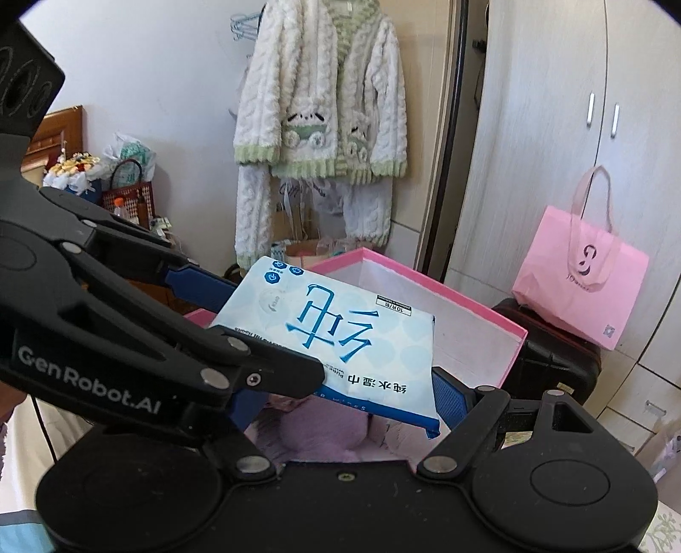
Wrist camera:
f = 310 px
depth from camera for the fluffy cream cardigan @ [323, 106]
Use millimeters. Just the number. 763
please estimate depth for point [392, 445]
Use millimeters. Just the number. 248
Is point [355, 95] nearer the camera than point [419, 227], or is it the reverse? point [355, 95]
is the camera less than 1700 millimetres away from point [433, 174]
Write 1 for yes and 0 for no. 1
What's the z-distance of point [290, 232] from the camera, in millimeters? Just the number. 1465
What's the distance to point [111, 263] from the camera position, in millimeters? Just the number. 114
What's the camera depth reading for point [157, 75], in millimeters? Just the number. 853
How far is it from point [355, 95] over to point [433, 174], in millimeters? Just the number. 389
